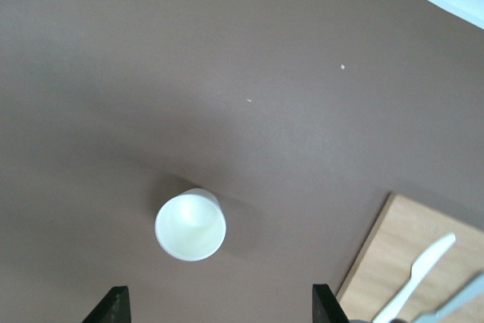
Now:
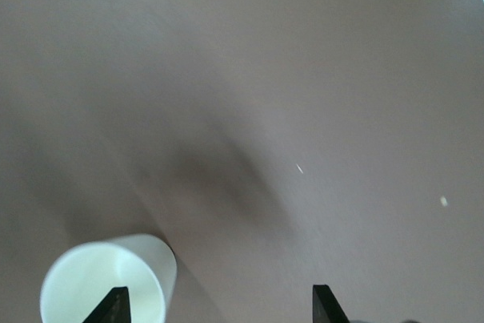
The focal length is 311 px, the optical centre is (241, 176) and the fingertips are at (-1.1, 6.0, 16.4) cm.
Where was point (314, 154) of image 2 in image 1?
[253, 86]
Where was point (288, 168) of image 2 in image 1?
[242, 104]
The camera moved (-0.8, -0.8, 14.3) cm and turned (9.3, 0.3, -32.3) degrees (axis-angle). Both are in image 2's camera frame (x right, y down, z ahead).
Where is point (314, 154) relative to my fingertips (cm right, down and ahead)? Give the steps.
Match in image 1: (253, 86)
Lens distortion: small
Without the rotation = (253, 86) rotated by (-9.3, -0.3, 32.3) degrees = (282, 155)
Shift in x = 282 - 314 = -32 px
Pixels from centre = 282 - 241 = 41 px
Depth = (focal length × move right - pixels from centre × move ahead) / shift = (311 × (-0.8) - 41 × 14.3) / (-32) = (-248.8 - 586.3) / (-32) = -835.1 / (-32) = 26.1 cm
Right of the camera = (x - centre x) × depth / focal length = (314 - 241) × 26.1 / 311 = 6.1 cm
Down from the camera = (y - centre y) × depth / focal length = (154 - 176) × 26.1 / 311 = -1.8 cm
Offset = (right, down, depth) - fingertips = (6.1, -1.8, 26.1) - (-1.1, 6.0, 16.4) = (7.2, -7.8, 9.7) cm
Between the fingers? no
